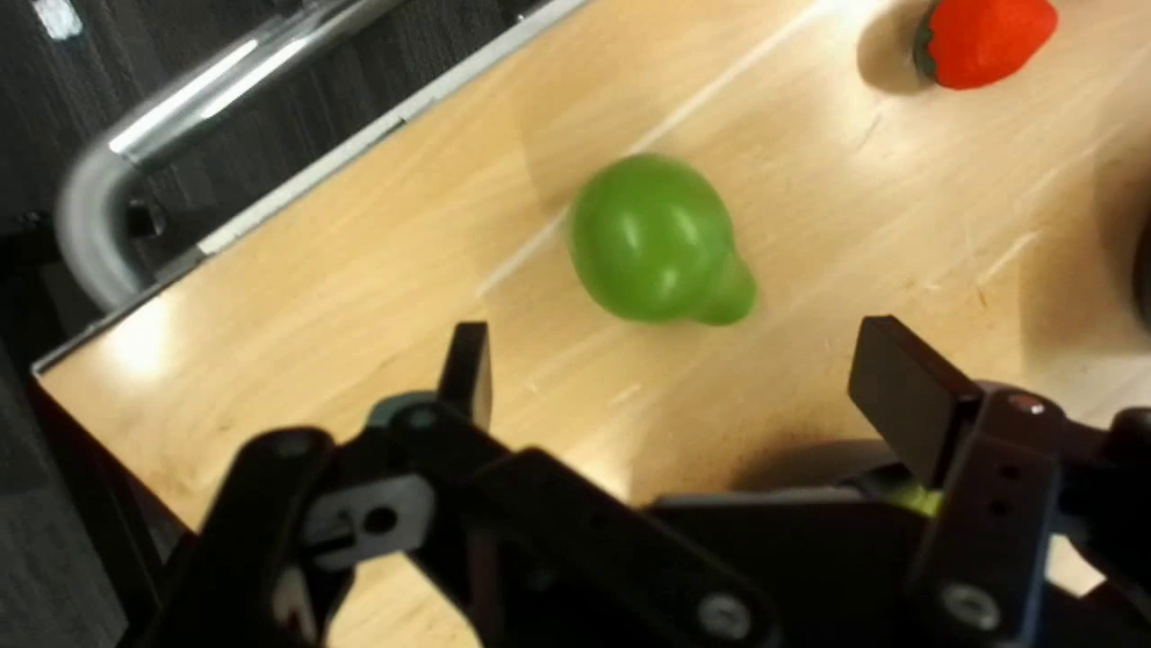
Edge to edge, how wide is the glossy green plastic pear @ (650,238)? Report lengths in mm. About 61 mm
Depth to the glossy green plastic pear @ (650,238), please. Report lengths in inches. About 9.0 in
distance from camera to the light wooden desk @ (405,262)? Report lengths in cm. About 28.8 cm
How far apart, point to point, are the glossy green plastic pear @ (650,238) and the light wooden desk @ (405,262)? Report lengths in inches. About 4.6 in
